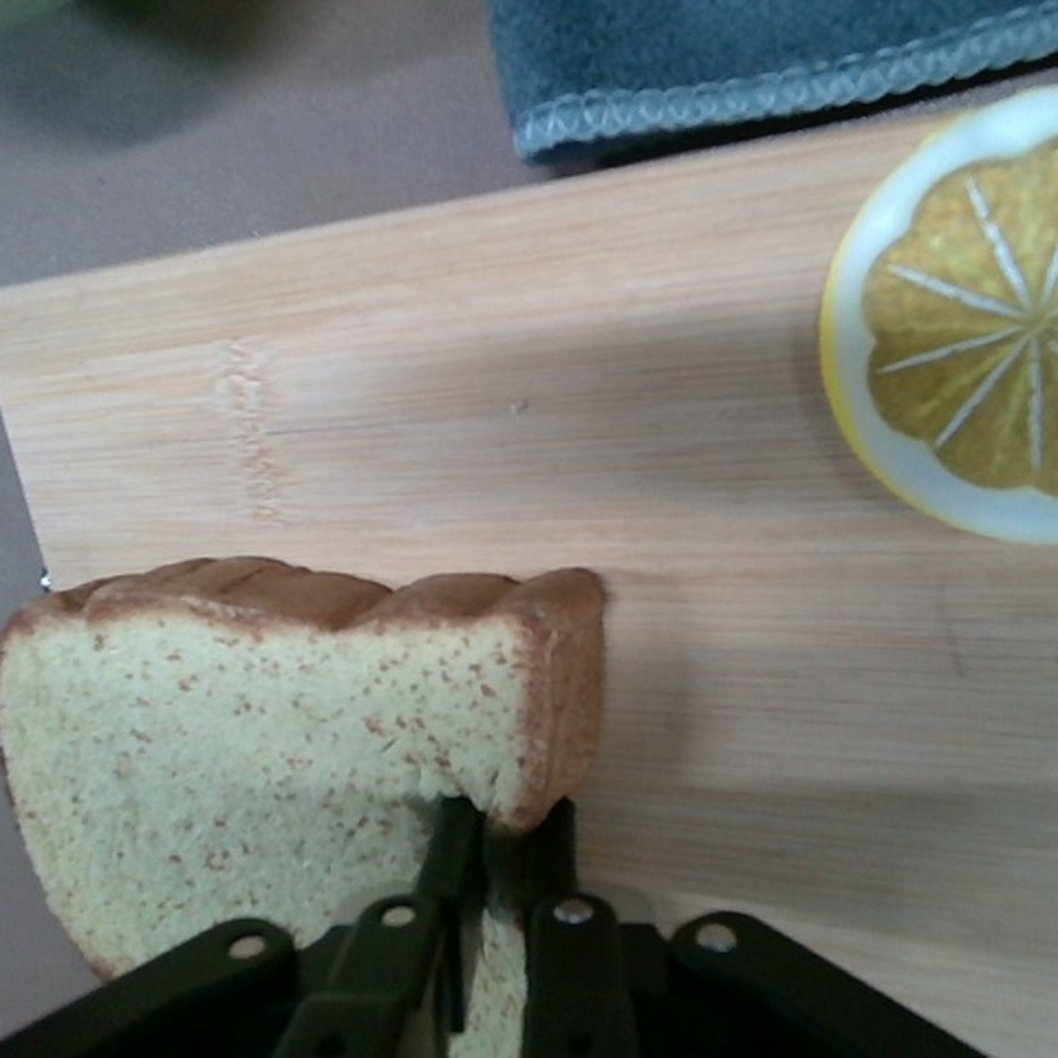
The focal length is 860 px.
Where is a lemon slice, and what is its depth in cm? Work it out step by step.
Pixel: (1041, 320)
Edges: (1042, 89), (1042, 541)
Size in pixels = 541 - 89 = 452 px
Physical size: about 5.8 cm
Distance = focal length * physical size / size in pixels = 860 * 5.8 / 452 = 11.0 cm
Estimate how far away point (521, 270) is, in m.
0.138
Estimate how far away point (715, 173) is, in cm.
12.3
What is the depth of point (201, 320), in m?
0.162
